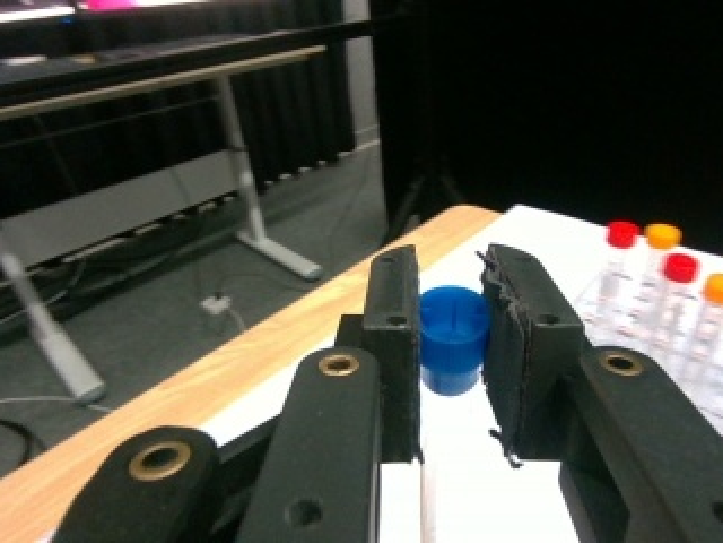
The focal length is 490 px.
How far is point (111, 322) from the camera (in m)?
1.539
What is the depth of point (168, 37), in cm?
182.1
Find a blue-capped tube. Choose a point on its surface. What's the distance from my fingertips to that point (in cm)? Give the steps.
Where the fingertips would meet: at (449, 300), depth ≈ 11.2 cm
Blue-capped tube: at (453, 338), depth ≈ 9.0 cm
Ahead = object depth − fingertip depth = 9.0 − 11.2 = -2.2 cm
Right of the fingertips ≈ -0.2 cm
Down from the fingertips ≈ 0.6 cm
Straight-line distance = √(ahead² + right² + down²) = √((-2.2)² + (-0.2)² + 0.6²) = 2.3 cm
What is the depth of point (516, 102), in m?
1.221
